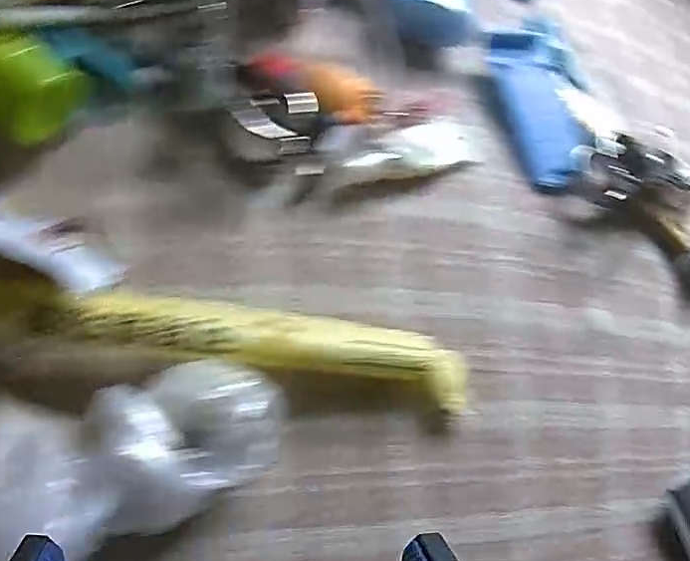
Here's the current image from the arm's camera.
| viewer distance to the point at (423, 266) | 24.4cm |
| the point at (91, 274) depth (from camera) | 15.4cm |
| the point at (369, 247) depth (from camera) | 23.9cm |
